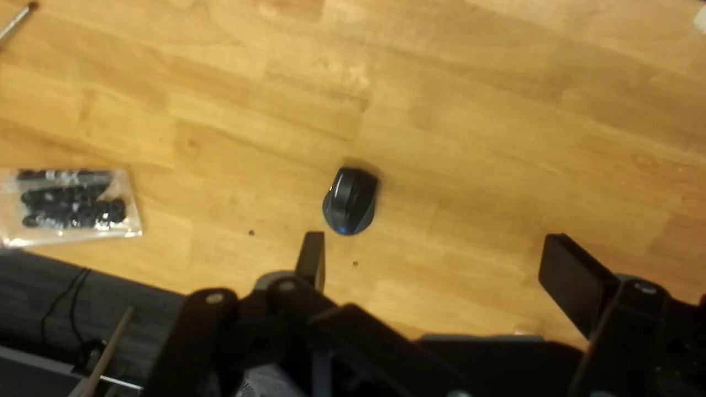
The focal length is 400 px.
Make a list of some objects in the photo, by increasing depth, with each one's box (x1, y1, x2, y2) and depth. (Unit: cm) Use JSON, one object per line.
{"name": "black computer mouse", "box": [323, 168, 378, 235], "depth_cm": 51.3}
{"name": "clear plastic bag", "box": [0, 169, 142, 249], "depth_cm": 57.0}

